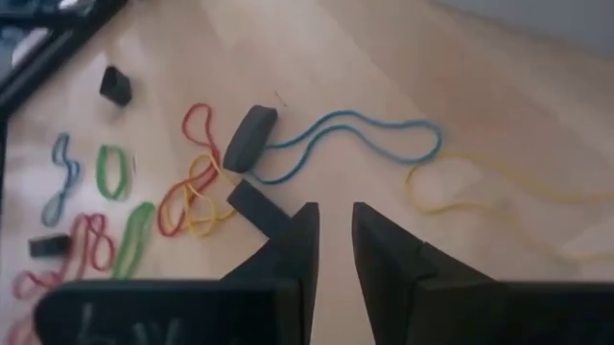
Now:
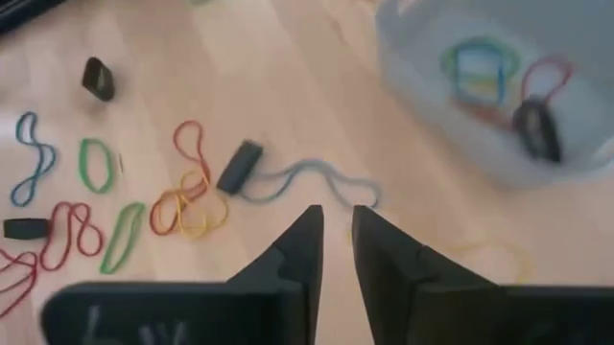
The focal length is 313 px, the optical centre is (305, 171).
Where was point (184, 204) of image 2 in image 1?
[192, 196]
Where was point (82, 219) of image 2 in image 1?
[97, 231]
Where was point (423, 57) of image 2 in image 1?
out of view
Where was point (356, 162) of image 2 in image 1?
[399, 102]
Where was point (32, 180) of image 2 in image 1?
[60, 198]
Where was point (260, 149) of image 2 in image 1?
[272, 114]
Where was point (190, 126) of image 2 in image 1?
[198, 110]
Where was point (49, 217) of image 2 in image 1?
[70, 233]
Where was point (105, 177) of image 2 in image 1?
[118, 182]
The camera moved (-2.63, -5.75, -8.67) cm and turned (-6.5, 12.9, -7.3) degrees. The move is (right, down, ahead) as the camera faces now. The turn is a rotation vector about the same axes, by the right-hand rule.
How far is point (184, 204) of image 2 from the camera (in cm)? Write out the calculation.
Match in image 1: (192, 196)
Lens distortion: small
Without the rotation = (192, 196) rotated by (6.5, -12.9, 7.3) degrees = (104, 140)
Disparity in x = 104 - 184 = -80 px
Pixels from centre = 104 - 305 = -201 px
Depth = (focal length × move right - pixels from centre × move ahead) / disparity = (313 × (-2.63) - (-201) × (-8.67)) / (-80) = (-823.19 - 1742.67) / (-80) = -2565.86 / (-80) = 32.1 cm
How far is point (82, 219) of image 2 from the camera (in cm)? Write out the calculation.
Match in image 1: (97, 231)
Lens distortion: small
Without the rotation = (97, 231) rotated by (6.5, -12.9, 7.3) degrees = (-26, 166)
Disparity in x = -26 - 82 = -108 px
Pixels from centre = -26 - 305 = -331 px
Depth = (focal length × move right - pixels from centre × move ahead) / disparity = (313 × (-2.63) - (-331) × (-8.67)) / (-108) = (-823.19 - 2869.77) / (-108) = -3692.96 / (-108) = 34.2 cm
